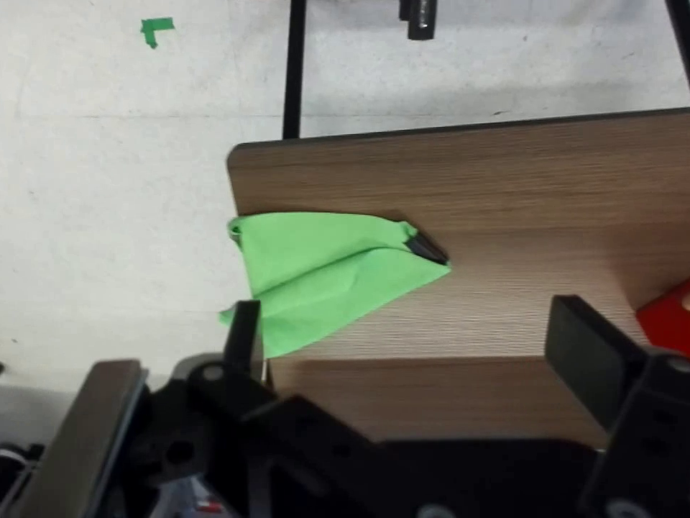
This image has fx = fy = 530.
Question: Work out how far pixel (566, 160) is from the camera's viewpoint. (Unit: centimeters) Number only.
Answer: 50.4

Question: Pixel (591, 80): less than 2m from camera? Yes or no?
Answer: Yes.

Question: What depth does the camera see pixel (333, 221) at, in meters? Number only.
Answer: 0.580

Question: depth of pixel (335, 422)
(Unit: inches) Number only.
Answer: 3.6

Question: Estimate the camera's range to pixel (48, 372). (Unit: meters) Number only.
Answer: 2.173

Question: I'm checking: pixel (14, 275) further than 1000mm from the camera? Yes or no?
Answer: Yes.

